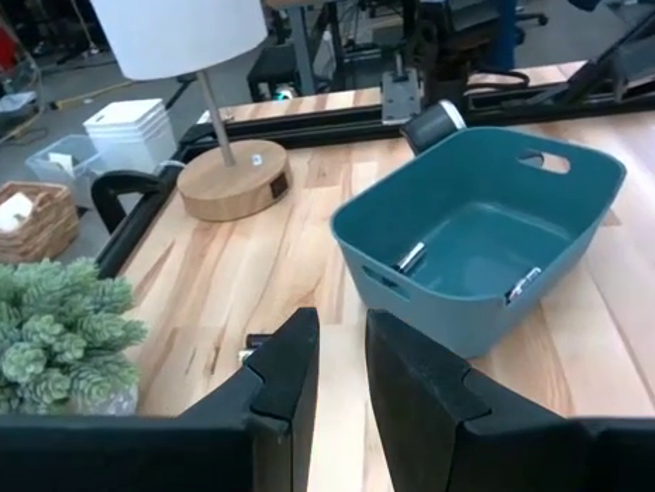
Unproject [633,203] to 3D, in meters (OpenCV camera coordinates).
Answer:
(0.279, -0.039, 0.431)

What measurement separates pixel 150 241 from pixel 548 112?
1.637 ft

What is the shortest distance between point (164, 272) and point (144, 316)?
0.195ft

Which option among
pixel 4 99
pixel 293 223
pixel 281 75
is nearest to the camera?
pixel 293 223

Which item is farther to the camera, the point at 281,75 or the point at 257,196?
the point at 281,75

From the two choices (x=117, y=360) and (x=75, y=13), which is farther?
(x=75, y=13)

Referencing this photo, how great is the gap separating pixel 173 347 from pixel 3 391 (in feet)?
0.49

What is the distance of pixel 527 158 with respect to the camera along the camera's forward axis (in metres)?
0.42

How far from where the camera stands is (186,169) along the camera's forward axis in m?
0.57

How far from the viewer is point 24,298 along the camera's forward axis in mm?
259

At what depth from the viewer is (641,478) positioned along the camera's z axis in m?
0.04

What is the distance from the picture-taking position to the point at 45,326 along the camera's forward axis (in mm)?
242

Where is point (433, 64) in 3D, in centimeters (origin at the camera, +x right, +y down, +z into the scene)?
(12.6, -21.8, 55.4)

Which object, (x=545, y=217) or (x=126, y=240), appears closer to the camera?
(x=545, y=217)

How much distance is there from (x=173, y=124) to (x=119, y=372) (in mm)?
3138

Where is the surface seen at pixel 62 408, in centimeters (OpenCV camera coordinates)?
(-15.3, 9.4, 25.3)

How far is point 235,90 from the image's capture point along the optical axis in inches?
131.52

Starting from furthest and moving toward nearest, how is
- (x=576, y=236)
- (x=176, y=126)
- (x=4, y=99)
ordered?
1. (x=4, y=99)
2. (x=176, y=126)
3. (x=576, y=236)

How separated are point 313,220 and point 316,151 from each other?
0.16 m

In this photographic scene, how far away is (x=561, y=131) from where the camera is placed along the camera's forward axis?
1.807ft

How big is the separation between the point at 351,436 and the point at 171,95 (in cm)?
377.7

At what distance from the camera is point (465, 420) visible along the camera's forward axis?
5.8cm

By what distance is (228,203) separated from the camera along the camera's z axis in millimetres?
506
